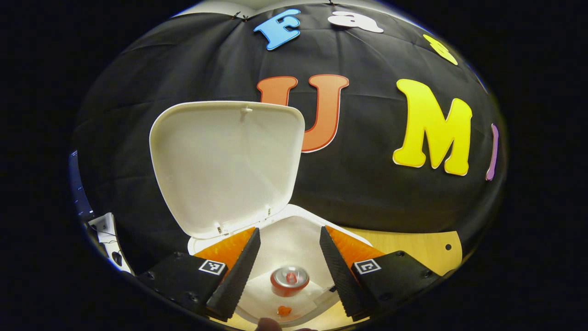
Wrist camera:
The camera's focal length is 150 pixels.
Q1. How far off is the white desktop bin seen at 294,230 from whoever took this picture? Reply in plain English.
A1. The distance between the lens and the white desktop bin seen at 294,230 is 263 mm.

Q2. what depth is the spot at pixel 281,93 at
Reply in plain English.
A2. The spot at pixel 281,93 lies at roughly 411 mm from the camera.

Q3. I want to know how far the spot at pixel 342,215 is from the camera. Reply in plain English.
A3. The scene depth at the spot at pixel 342,215 is 476 mm.

Q4. Give the 3D distance separating the white desktop bin seen at 294,230 and the spot at pixel 347,159. Reply in plain English.
A4. The real-world distance between the white desktop bin seen at 294,230 and the spot at pixel 347,159 is approximately 264 mm.

Q5. Is the distance from the camera to the spot at pixel 223,170 greater than the distance to the spot at pixel 270,89? True or false?
A5. false

